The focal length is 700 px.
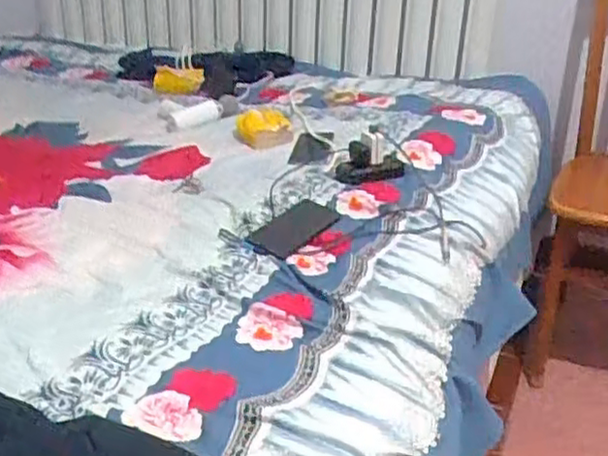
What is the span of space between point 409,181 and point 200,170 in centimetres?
36.8

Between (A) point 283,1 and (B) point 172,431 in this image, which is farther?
(A) point 283,1

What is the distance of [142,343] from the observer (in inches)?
31.55

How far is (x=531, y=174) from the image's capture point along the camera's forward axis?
1.437 m

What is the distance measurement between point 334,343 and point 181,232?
29.6cm

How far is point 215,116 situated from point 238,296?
648mm

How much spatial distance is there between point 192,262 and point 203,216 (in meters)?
0.114

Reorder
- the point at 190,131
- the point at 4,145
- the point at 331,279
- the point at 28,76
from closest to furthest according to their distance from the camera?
the point at 331,279
the point at 4,145
the point at 190,131
the point at 28,76

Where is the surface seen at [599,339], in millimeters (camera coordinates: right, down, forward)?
(799, 300, 1912)

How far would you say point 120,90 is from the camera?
5.054 feet

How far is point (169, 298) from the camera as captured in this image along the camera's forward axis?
0.892 m

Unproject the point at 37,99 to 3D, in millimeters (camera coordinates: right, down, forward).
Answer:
(-596, -287, 1561)

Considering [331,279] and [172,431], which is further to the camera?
[331,279]

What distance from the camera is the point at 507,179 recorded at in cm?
133.5

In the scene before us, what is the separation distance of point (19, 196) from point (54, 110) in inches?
18.68

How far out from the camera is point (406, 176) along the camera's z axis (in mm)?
1244

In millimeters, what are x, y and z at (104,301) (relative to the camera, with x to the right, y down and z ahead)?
(-249, 91, 872)

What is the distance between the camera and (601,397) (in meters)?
1.511

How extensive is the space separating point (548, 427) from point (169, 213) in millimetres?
884

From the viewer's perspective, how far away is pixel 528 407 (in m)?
1.455

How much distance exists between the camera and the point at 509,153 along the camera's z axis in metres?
1.441

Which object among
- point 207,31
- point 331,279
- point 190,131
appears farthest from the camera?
point 207,31

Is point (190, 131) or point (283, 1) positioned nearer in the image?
point (190, 131)
